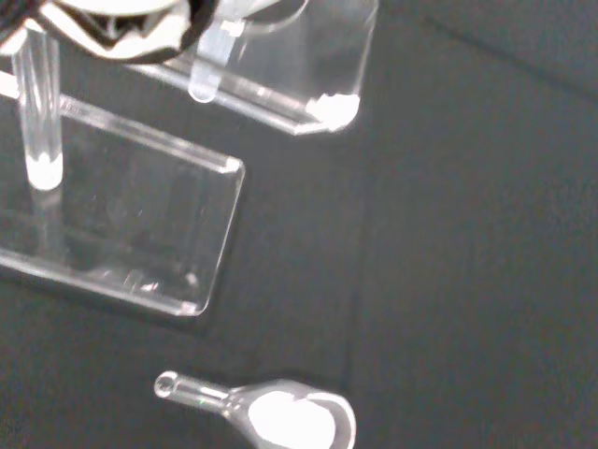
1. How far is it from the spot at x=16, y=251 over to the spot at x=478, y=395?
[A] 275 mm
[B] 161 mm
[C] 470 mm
A
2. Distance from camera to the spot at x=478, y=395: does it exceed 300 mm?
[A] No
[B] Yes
B
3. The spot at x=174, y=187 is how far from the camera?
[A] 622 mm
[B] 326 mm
B
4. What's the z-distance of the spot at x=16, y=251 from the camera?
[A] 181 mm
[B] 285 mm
B
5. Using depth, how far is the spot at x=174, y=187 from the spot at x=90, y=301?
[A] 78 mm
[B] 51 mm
A
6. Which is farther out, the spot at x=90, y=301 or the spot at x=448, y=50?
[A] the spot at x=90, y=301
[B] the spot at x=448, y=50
B
